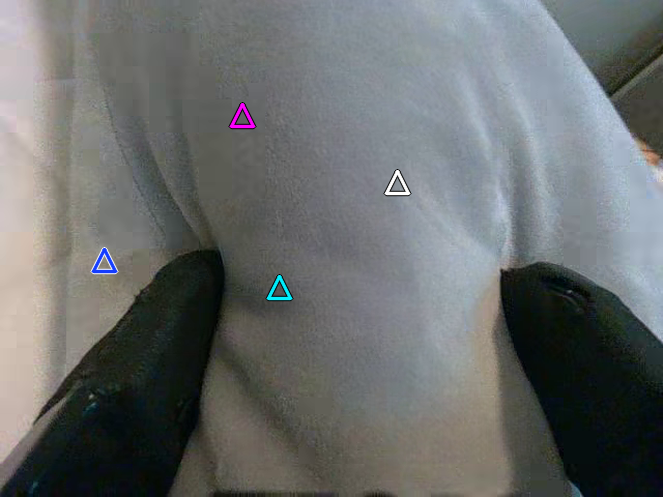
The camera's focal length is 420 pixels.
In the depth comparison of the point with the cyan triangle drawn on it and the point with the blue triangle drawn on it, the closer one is the point with the cyan triangle drawn on it.
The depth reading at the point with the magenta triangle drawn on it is 8 centimeters.
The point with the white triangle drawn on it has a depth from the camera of 8 centimeters.
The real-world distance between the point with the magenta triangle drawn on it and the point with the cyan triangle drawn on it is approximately 3 centimeters.
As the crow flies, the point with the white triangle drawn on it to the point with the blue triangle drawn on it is 8 centimeters.
